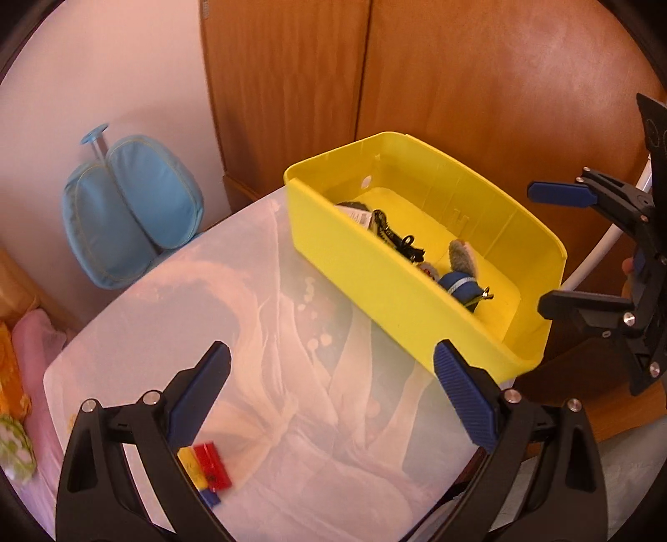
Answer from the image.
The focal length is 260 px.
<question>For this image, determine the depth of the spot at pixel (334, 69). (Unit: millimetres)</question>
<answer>About 402 millimetres from the camera.</answer>
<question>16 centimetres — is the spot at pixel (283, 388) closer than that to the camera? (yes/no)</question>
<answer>no</answer>
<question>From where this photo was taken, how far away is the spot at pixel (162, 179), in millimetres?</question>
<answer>I'd estimate 567 millimetres.</answer>
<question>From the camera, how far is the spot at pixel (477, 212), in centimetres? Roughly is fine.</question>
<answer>Roughly 34 centimetres.</answer>
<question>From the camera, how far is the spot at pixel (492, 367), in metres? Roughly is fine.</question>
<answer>It's about 0.18 metres away.</answer>
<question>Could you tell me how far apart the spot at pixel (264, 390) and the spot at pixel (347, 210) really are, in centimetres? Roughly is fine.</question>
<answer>My estimate is 27 centimetres.</answer>
